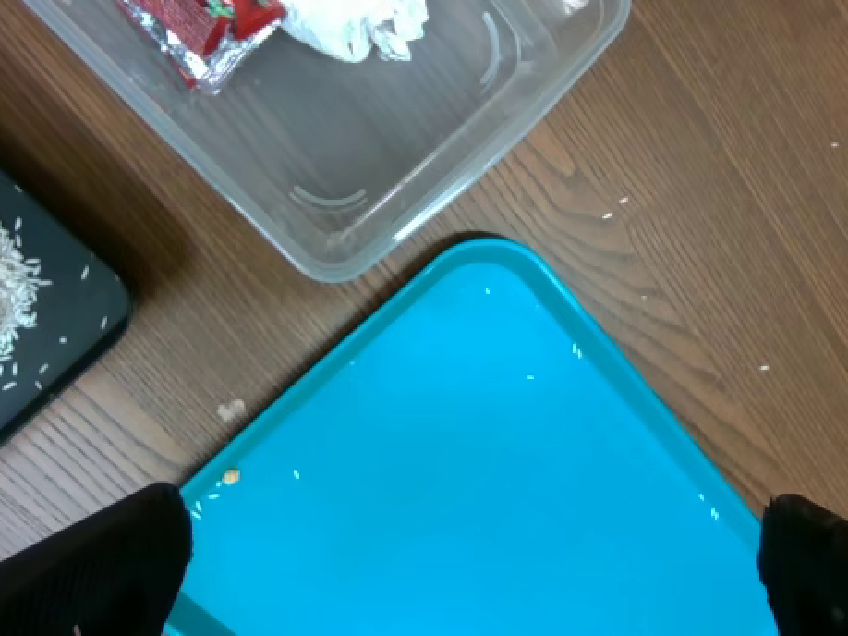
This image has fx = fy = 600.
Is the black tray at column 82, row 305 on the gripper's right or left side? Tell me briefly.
Easy: left.

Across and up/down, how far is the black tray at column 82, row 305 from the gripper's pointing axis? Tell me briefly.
Move the gripper 0.198 meters left and 0.059 meters down.

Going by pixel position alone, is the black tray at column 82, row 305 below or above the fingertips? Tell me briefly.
In the frame, the black tray at column 82, row 305 is above the fingertips.

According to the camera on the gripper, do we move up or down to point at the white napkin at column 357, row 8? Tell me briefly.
Up from the camera's view.

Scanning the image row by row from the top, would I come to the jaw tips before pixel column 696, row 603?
Yes.

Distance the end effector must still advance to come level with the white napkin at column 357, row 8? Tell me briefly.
The white napkin at column 357, row 8: 0.239 meters.

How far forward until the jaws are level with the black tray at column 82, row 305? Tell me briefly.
0.197 meters in the pointing direction.

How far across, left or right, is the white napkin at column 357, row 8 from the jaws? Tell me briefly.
0.056 meters left, more or less.

